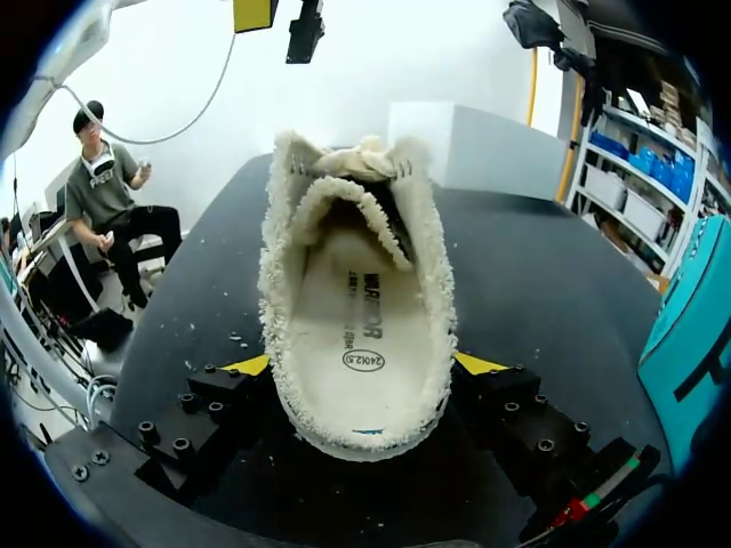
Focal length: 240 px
Question: Which would the camera see as farther away: point (310,81) or the shoe near (355,287)?
Answer: Point (310,81).

Question: State how much farther from the camera point (368,95) is than point (169,322). In centimeters, please. No need to be exact.
Answer: Approx. 104 cm.

Question: For point (376,71) and point (280,344), whose distance to the camera is larger?
Answer: Point (376,71).

Question: Point (358,377) to the shoe near (355,287), how far, in centimeters? No need to be exact.
Answer: Approx. 6 cm.

Question: Depth to point (358,377), please. In centimeters, please. No need to be exact.
Answer: Approx. 9 cm.

Question: If I'm looking through this camera, how far away is point (270,348), in centimeters? No need to be exact.
Answer: Approx. 7 cm.

